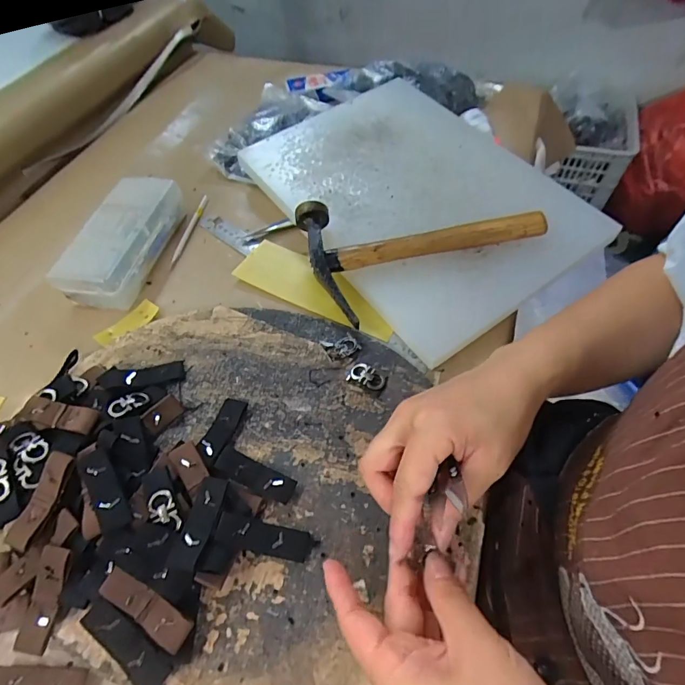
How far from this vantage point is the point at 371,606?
0.277 meters

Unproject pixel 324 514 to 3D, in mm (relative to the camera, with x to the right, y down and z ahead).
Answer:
(-13, 123, 311)

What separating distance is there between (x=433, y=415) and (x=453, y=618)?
0.328 ft

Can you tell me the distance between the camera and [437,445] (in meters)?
0.243

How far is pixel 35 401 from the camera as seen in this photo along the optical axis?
35.0 centimetres

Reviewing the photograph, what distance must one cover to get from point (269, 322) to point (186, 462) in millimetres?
153

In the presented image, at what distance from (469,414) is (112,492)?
0.792ft

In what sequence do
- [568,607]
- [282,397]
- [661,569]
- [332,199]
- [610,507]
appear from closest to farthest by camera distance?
[661,569], [610,507], [568,607], [282,397], [332,199]

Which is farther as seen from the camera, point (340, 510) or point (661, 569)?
point (340, 510)

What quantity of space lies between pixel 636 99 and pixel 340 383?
179.5 cm

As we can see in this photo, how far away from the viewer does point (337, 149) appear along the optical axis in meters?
0.536

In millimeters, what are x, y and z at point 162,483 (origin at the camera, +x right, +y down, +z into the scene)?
(-126, 99, 304)

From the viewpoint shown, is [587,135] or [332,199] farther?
[587,135]

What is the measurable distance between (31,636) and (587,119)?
186.4cm

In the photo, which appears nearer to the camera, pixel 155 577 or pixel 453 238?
pixel 155 577

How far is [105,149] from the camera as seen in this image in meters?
0.733

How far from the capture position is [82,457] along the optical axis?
310 mm

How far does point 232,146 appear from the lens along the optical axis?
1.983ft

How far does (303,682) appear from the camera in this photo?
258 millimetres

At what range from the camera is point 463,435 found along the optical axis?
24.4cm

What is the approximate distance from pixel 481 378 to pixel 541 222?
0.782 feet

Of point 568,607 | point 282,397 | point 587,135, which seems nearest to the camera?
point 568,607

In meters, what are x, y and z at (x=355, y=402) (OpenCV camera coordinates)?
(0.011, 0.050, 0.361)
